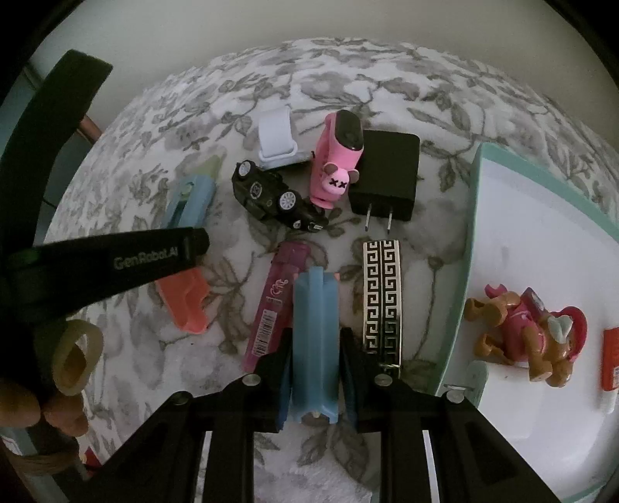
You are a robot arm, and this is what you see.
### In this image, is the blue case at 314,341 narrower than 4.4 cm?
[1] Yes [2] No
[1]

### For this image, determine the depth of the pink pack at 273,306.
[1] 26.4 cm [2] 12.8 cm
[2]

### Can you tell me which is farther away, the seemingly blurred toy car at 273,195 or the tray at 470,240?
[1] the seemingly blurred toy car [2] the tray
[1]

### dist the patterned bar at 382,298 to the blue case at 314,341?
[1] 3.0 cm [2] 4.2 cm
[2]

